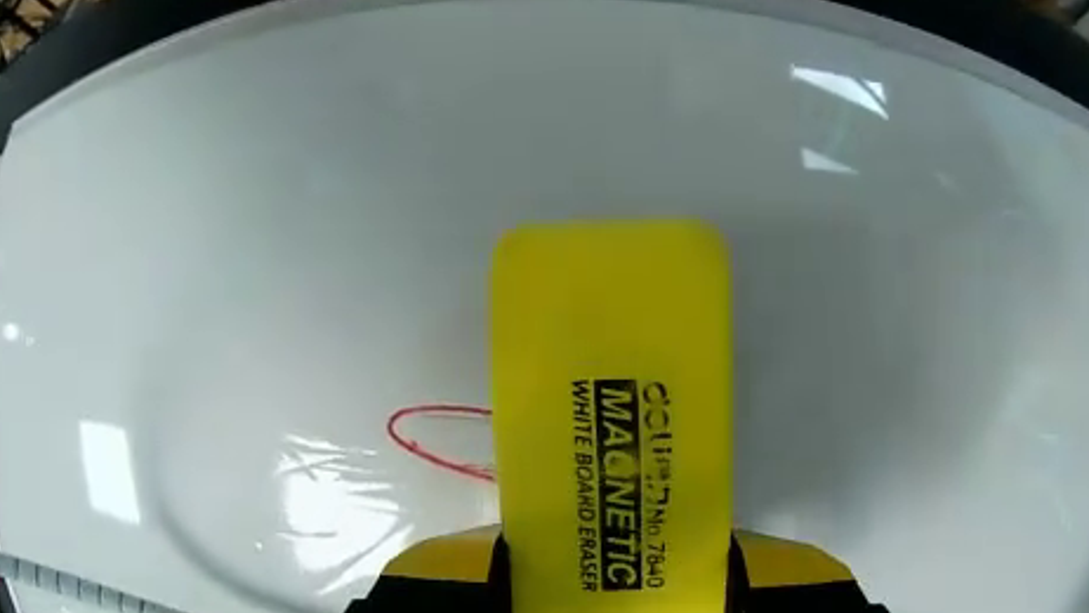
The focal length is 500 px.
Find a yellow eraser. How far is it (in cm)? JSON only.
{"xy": [609, 310], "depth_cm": 8.9}
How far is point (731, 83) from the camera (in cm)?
14.4
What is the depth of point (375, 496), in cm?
12.5
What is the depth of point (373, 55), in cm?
13.4
